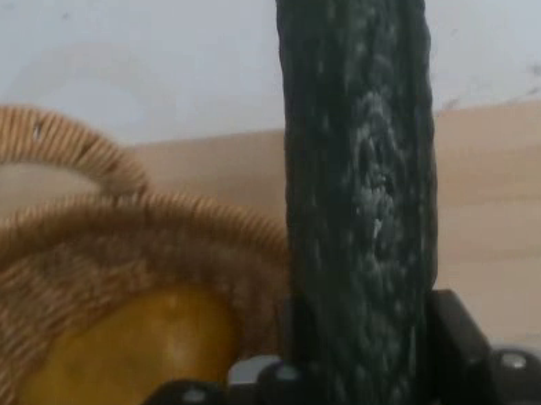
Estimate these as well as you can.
1. Point to a yellow potato.
(x=134, y=364)
2. Give the pixel coordinates of the cucumber.
(x=354, y=164)
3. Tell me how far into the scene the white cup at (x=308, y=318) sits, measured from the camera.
Not in this picture
4. Quick one: depth of the point at (x=70, y=212)?
About 306 mm
